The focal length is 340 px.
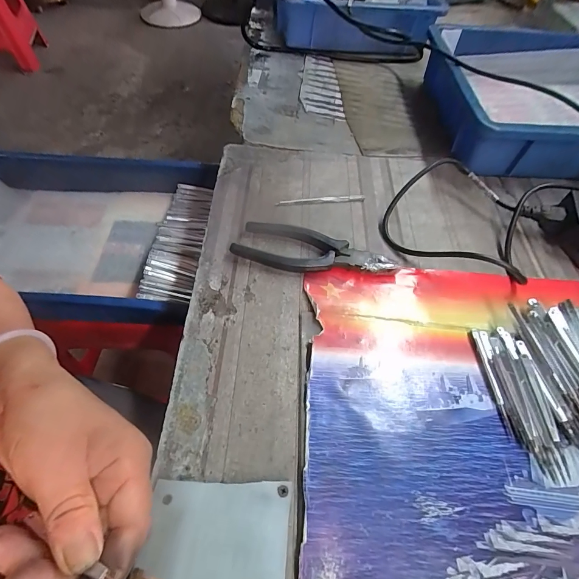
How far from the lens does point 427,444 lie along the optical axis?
10.60 inches

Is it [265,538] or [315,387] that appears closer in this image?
[265,538]

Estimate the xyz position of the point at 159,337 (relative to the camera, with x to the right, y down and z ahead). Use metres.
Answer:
(-0.196, 0.072, 0.514)

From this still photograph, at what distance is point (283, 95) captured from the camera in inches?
20.48

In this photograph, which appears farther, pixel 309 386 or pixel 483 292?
pixel 483 292

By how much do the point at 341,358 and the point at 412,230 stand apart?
0.612 feet

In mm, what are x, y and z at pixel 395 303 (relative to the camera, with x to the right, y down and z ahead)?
(104, 14, 338)

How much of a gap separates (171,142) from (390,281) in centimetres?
131.5

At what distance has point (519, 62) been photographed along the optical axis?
1.834 feet

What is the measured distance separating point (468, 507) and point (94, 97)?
1.91 m

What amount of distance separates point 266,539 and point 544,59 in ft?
2.51

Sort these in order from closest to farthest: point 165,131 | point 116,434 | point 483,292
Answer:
point 116,434, point 483,292, point 165,131

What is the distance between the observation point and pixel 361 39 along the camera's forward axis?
1.698ft

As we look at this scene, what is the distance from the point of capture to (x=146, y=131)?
139.5cm

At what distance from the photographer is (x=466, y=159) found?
1.453 feet

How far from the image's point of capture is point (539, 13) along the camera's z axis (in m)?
0.87

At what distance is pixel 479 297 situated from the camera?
0.35 metres

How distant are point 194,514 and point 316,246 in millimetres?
258

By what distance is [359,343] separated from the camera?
1.014 feet

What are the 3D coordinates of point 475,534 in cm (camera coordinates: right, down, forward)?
(13.0, 17.1, 23.9)

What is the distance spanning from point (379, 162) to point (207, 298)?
29.6 centimetres

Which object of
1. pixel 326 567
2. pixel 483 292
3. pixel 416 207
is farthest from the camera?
pixel 416 207

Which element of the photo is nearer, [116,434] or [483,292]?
[116,434]
